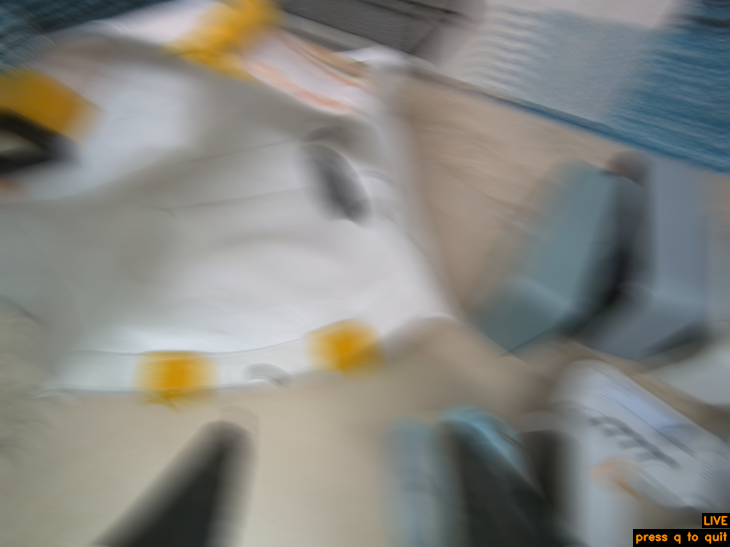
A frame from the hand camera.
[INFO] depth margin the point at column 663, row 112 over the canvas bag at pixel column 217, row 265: 11 centimeters
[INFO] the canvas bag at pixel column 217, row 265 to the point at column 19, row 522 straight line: 24 centimeters
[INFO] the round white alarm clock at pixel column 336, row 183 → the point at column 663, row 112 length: 45 centimeters
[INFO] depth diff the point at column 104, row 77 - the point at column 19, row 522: -4 centimeters
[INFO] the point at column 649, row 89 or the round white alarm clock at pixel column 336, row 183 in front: the round white alarm clock at pixel column 336, row 183
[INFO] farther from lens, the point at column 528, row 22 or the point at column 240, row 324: the point at column 528, row 22
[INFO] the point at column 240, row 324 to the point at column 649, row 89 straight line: 57 centimeters
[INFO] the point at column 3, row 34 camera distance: 35 centimeters
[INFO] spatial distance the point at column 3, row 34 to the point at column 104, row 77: 38 centimeters
